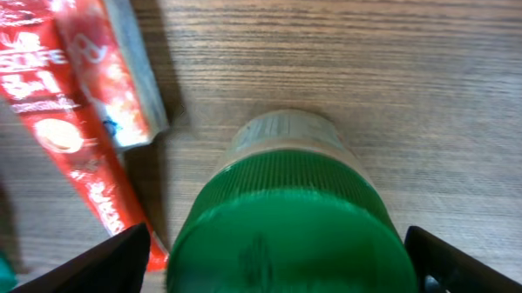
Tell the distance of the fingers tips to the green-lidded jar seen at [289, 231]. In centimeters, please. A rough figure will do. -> Something like 3 cm.
